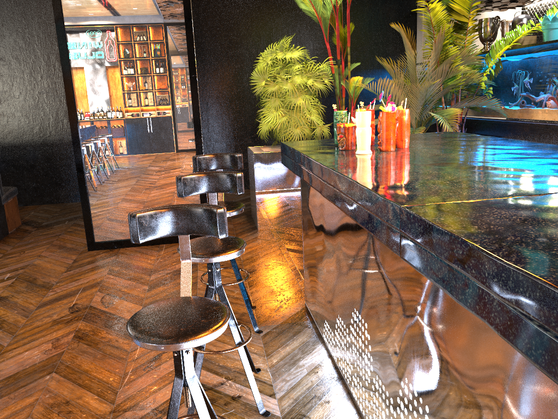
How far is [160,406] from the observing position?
2.38 metres

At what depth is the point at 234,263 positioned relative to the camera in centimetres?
310

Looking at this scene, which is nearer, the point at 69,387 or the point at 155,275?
the point at 69,387

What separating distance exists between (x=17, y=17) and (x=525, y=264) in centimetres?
784

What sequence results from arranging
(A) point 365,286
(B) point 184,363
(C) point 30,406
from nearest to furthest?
(B) point 184,363 < (A) point 365,286 < (C) point 30,406

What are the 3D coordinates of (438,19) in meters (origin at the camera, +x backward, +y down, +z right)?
(-5.46, -2.14, 1.81)

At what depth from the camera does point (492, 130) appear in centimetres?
578

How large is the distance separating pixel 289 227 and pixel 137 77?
2255 mm

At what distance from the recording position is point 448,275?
1.04 meters

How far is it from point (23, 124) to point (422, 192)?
723 centimetres

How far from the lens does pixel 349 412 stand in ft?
7.45

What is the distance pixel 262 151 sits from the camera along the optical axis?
5407 mm

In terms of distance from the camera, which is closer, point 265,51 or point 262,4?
point 265,51

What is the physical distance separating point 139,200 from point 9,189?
7.13 ft

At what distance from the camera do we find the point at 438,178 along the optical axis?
5.40ft

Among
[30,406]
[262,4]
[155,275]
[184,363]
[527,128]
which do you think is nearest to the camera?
[184,363]

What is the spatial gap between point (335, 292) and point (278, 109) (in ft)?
9.72

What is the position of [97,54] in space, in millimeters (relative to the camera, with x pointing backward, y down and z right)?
(-4612, -1474, -1729)

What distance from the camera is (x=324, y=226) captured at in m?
2.65

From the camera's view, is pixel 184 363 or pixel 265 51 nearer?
pixel 184 363

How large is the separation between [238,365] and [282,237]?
251 centimetres

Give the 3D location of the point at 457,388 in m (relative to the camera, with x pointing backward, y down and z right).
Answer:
(-1.29, 0.48, 0.47)

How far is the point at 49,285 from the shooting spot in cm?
408
